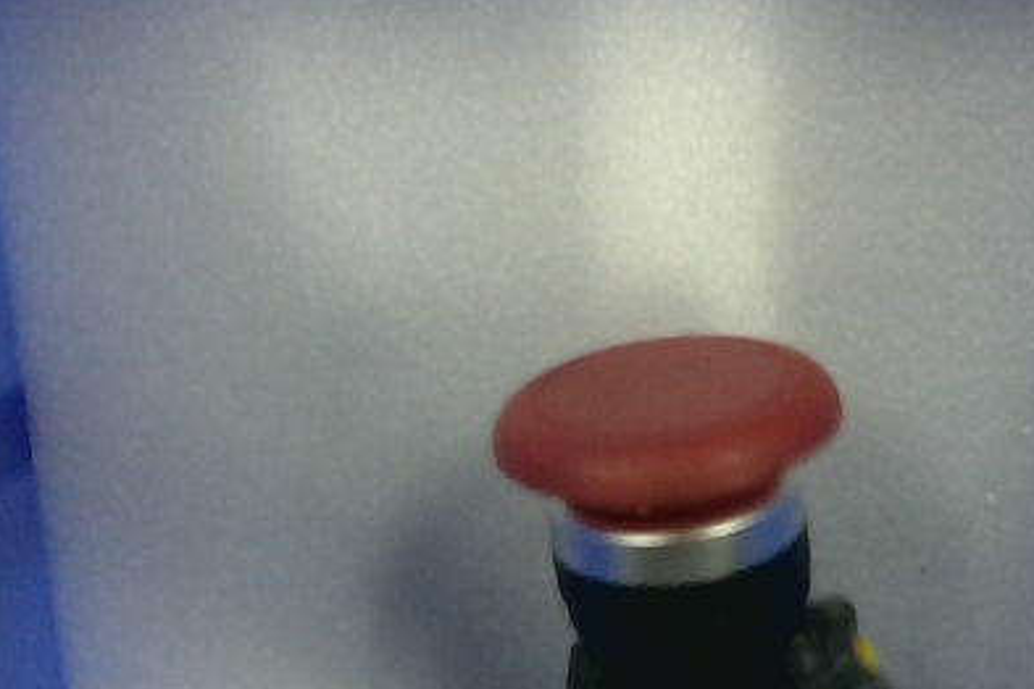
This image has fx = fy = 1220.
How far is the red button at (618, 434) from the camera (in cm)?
14.1
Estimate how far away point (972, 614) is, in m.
0.166
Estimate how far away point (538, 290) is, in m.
0.156
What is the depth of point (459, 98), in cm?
15.2
